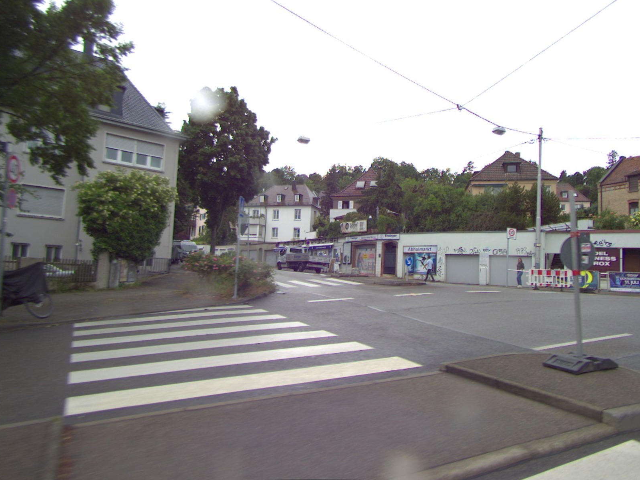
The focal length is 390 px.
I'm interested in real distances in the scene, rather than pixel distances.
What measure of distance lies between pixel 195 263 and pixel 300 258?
2066 centimetres

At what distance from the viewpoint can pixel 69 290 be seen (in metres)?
14.1

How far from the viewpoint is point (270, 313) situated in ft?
29.1

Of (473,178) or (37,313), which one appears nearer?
(37,313)

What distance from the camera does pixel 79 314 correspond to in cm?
882

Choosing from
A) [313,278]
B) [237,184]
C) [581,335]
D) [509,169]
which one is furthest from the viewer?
[509,169]

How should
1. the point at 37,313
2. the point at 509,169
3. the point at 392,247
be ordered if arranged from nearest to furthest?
the point at 37,313 < the point at 392,247 < the point at 509,169

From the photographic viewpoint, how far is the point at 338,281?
1746 centimetres

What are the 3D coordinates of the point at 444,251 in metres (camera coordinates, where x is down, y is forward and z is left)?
(0.85, 28.98, -9.13)

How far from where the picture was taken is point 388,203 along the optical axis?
38910 mm

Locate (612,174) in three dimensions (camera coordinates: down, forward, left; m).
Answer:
(-7.67, 48.40, -35.71)

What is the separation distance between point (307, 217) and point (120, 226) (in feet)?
167

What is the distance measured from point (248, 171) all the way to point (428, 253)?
1424 cm

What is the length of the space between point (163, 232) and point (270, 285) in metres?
11.3

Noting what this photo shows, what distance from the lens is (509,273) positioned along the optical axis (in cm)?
2608

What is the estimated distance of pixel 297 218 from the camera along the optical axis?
6690 cm

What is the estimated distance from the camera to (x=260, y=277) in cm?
1373

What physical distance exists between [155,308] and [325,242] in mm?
29509

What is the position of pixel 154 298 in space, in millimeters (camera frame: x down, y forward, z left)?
(1678, 11773, 4967)

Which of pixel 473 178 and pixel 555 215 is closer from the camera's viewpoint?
pixel 555 215

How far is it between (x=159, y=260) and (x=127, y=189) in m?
6.36

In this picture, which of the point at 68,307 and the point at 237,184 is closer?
the point at 68,307

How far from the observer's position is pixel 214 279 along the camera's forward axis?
43.9ft
